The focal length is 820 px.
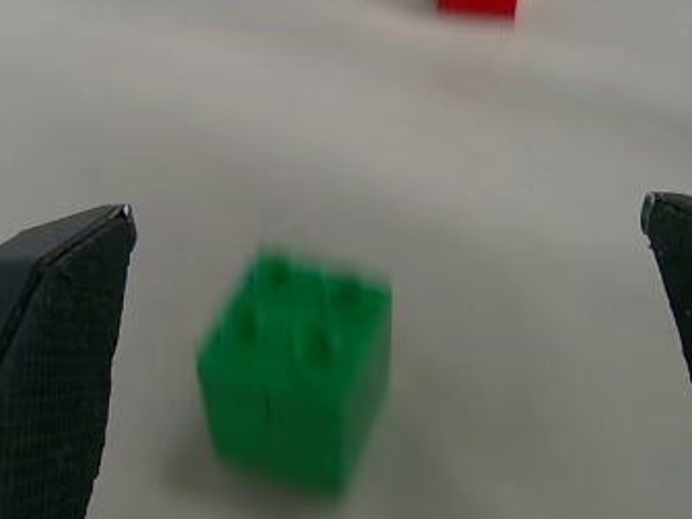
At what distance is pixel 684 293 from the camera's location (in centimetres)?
9.5

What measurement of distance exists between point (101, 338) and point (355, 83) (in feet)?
0.705

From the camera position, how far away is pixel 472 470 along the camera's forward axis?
0.586 ft

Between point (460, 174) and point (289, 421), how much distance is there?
118mm

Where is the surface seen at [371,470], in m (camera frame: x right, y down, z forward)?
(0.006, 0.046, 0.181)

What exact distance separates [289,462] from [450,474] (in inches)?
1.40

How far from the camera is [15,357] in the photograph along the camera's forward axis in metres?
0.066

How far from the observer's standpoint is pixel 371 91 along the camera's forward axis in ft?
0.937

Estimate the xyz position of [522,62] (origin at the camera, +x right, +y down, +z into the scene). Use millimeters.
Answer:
(65, -73, 297)

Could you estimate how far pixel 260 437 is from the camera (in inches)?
6.51

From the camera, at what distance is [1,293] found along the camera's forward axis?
7.2 centimetres

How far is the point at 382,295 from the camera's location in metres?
0.167

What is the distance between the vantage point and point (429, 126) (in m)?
0.270

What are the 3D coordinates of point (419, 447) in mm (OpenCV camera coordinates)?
(16, 41, 184)

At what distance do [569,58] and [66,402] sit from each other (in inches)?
10.33

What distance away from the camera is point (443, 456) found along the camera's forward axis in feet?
0.597
